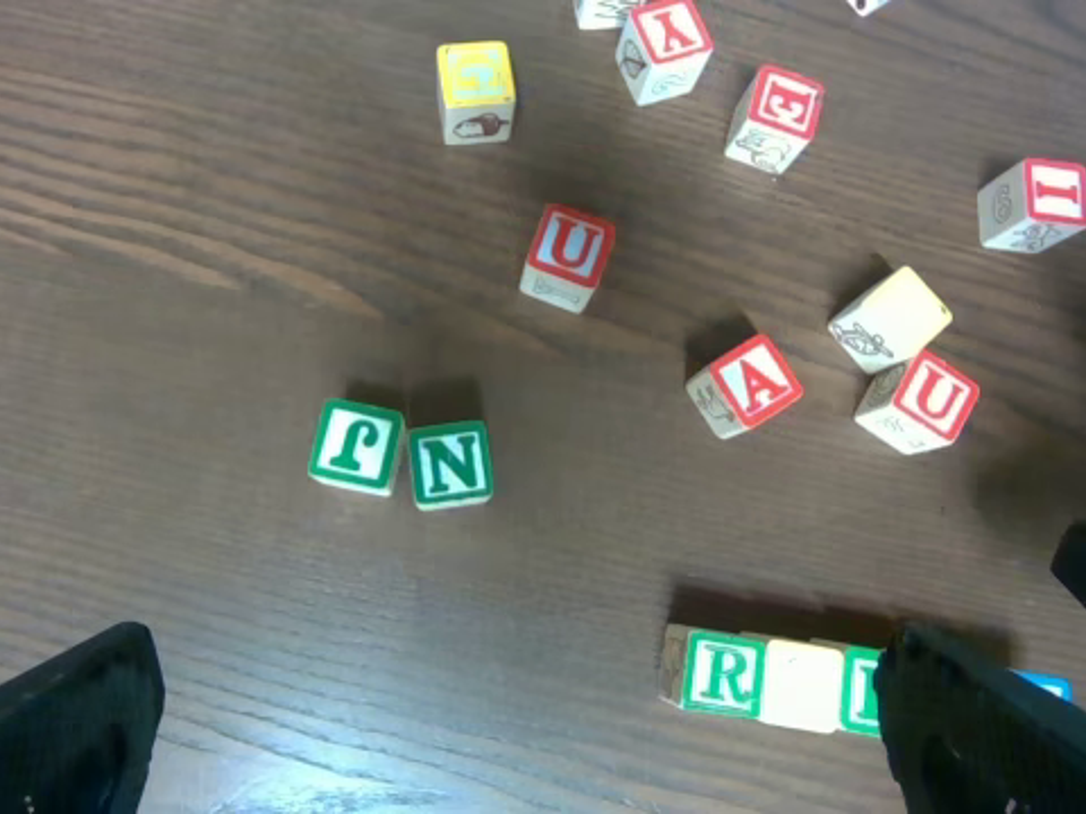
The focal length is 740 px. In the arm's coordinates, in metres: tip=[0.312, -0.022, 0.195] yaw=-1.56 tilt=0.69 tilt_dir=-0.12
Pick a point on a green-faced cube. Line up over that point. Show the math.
Green-faced cube: at (358, 433)
Going straight down, the gripper lands at: (450, 609)
Gap right in the image ≈ -0.037 m
Gap up in the image ≈ 0.064 m
Image right, in the arm's axes = (cos(yaw), sin(yaw)) = (cos(-1.56), sin(-1.56)) = (0.011, -1.000)
Image up, in the arm's axes = (-sin(yaw), cos(yaw)) = (1.000, 0.011)
Move = gap right · image right + gap up · image up = -0.037 · (0.011, -1.000) + 0.064 · (1.000, 0.011) = (0.064, 0.038) m
Goal = tip + move = (0.312, -0.022) + (0.064, 0.038) = (0.376, 0.016) m
Distance to move = √(0.064² + 0.038²) = 0.074 m
Lined up before moving (within 0.02 m)? 0.074 ≥ 0.02, so no
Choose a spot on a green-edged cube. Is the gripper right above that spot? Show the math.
Green-edged cube: at (711, 681)
Going straight down, the gripper lands at: (450, 609)
Gap right in the image ≈ 0.094 m
Gap up in the image ≈ -0.025 m
Image right, in the arm's axes = (cos(yaw), sin(yaw)) = (cos(-1.56), sin(-1.56)) = (0.011, -1.000)
Image up, in the arm's axes = (-sin(yaw), cos(yaw)) = (1.000, 0.011)
Move = gap right · image right + gap up · image up = 0.094 · (0.011, -1.000) + (-0.025) · (1.000, 0.011) = (-0.024, -0.094) m
Goal = tip + move = (0.312, -0.022) + (-0.024, -0.094) = (0.288, -0.116) m
Distance to move = √((-0.024)² + (-0.094)²) = 0.097 m
Lined up (within 0.02 m)? 0.097 ≥ 0.02, so no
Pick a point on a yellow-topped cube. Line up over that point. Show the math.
Yellow-topped cube: at (473, 80)
Going straight down, the gripper lands at: (450, 609)
Gap right in the image ≈ 0.002 m
Gap up in the image ≈ 0.214 m
Image right, in the arm's axes = (cos(yaw), sin(yaw)) = (cos(-1.56), sin(-1.56)) = (0.011, -1.000)
Image up, in the arm's axes = (-sin(yaw), cos(yaw)) = (1.000, 0.011)
Move = gap right · image right + gap up · image up = 0.002 · (0.011, -1.000) + 0.214 · (1.000, 0.011) = (0.214, 0.000) m
Goal = tip + move = (0.312, -0.022) + (0.214, 0.000) = (0.526, -0.022) m
Distance to move = √(0.214² + 0.000²) = 0.214 m
Lined up before moving (within 0.02 m)? 0.214 ≥ 0.02, so no
